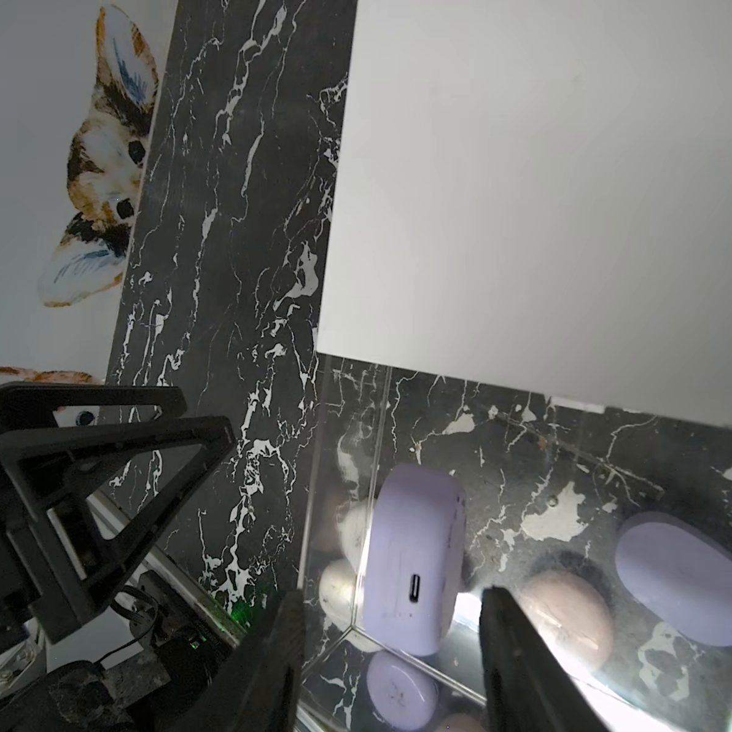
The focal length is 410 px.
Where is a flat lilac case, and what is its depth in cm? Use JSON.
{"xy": [688, 578], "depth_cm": 18.8}
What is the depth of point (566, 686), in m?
0.063
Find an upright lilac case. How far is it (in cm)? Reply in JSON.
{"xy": [411, 560], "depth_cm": 16.8}
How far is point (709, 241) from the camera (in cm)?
8.7
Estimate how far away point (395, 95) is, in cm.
12.2
